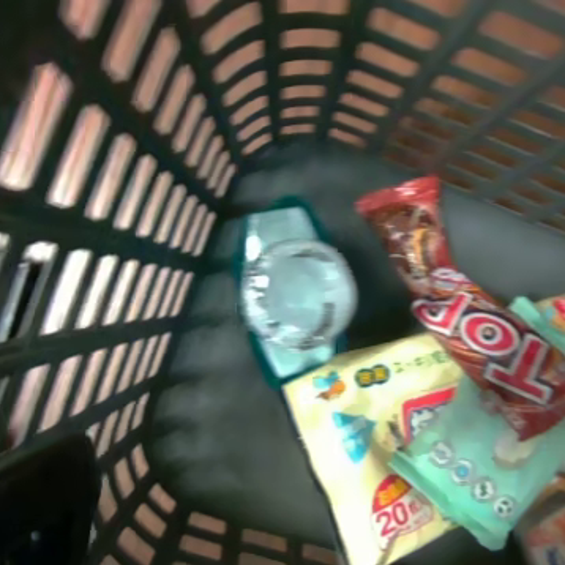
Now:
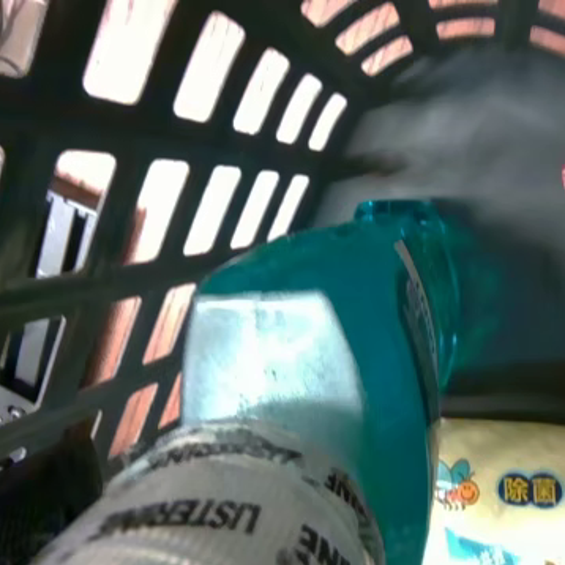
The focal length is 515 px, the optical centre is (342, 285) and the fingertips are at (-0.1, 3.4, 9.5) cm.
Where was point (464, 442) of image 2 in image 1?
[333, 363]
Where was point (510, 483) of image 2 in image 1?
[361, 375]
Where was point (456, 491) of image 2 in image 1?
[333, 389]
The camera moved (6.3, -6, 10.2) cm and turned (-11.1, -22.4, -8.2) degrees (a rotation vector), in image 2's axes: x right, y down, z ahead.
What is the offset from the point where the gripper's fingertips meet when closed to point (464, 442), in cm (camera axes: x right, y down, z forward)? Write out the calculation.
Same point in image 1: (333, 363)
Lens distortion: small
With the camera's turn undone = (333, 363) rotated by (11.1, 22.4, 8.2) degrees = (538, 277)
Disparity in y = 277 - 442 = -165 px
Pixels from centre = 277 - 285 = -8 px
Depth = (focal length × move down - pixels from centre × move ahead) / disparity = (515 × (-6) - (-8) × 10.2) / (-165) = (-3090 - (-81.6)) / (-165) = -3008.4 / (-165) = 18.2 cm
Right of the camera = (x - centre x) × depth / focal length = (464 - 342) × 18.2 / 515 = 4.3 cm
Down from the camera = (y - centre y) × depth / focal length = (442 - 285) × 18.2 / 515 = 5.5 cm
Offset = (right, down, depth) - fingertips = (4.3, 5.5, 18.2) - (-0.1, 3.4, 9.5) = (4.4, 2.1, 8.7) cm
Is that point where the fingertips would close? no
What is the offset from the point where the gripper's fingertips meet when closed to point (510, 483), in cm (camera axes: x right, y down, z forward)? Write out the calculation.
Same point in image 1: (361, 375)
Lens distortion: small
With the camera's turn undone = (361, 375) rotated by (11.1, 22.4, 8.2) degrees = (567, 294)
Disparity in y = 294 - 483 = -189 px
Pixels from centre = 294 - 285 = 9 px
Depth = (focal length × move down - pixels from centre × move ahead) / disparity = (515 × (-6) - 9 × 10.2) / (-189) = (-3090 - 91.8) / (-189) = -3181.8 / (-189) = 16.8 cm
Right of the camera = (x - centre x) × depth / focal length = (510 - 342) × 16.8 / 515 = 5.5 cm
Down from the camera = (y - centre y) × depth / focal length = (483 - 285) × 16.8 / 515 = 6.5 cm
Offset = (right, down, depth) - fingertips = (5.5, 6.5, 16.8) - (-0.1, 3.4, 9.5) = (5.6, 3.1, 7.3) cm
Is that point where the fingertips would close? no
